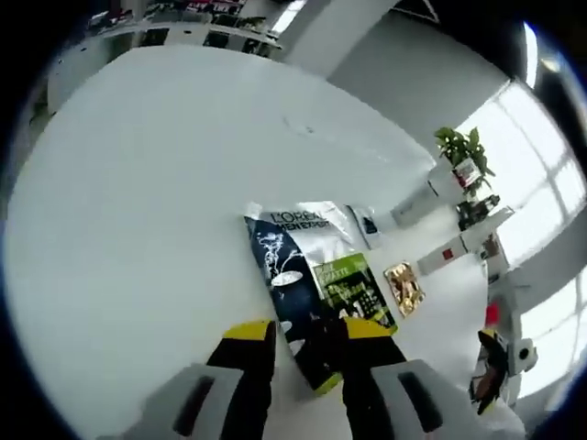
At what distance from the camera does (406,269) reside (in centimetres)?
12.4

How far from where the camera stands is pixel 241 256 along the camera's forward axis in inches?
2.83

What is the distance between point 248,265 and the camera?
0.234 ft

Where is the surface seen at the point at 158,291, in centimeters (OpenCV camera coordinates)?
(-4.8, 2.0, 4.9)

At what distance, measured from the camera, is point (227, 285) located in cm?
6.3

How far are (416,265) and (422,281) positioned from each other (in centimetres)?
1.5

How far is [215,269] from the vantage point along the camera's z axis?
0.210 ft

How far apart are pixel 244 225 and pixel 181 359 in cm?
5.9

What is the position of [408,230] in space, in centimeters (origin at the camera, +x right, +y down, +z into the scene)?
(9.8, -0.1, 16.1)

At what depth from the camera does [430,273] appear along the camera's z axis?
0.144 m

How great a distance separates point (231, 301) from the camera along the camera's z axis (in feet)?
0.200

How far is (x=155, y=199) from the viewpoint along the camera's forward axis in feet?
0.206

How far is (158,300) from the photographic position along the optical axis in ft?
0.157

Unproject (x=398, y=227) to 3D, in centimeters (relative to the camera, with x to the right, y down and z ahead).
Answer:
(8.1, -0.3, 15.1)
